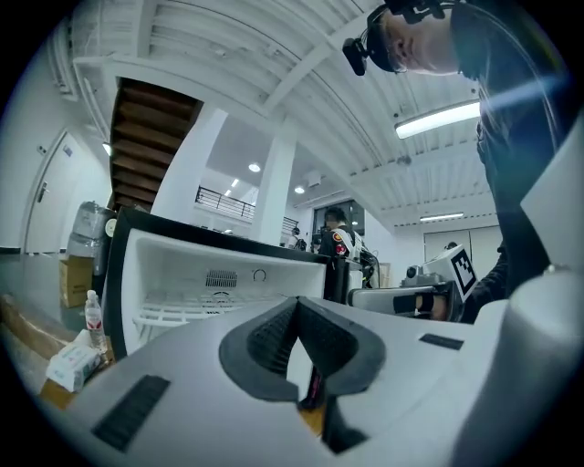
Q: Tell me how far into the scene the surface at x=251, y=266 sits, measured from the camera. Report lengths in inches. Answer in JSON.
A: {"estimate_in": 17.0}
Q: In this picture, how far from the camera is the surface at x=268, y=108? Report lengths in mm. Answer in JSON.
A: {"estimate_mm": 1204}
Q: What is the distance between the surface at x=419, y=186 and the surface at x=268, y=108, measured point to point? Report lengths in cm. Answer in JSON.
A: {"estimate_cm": 312.3}
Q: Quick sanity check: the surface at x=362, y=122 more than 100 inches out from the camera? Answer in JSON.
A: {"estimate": false}
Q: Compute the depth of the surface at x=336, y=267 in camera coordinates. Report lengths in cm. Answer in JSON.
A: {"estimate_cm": 35.0}
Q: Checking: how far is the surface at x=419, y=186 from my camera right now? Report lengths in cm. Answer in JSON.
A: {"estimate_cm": 223.6}
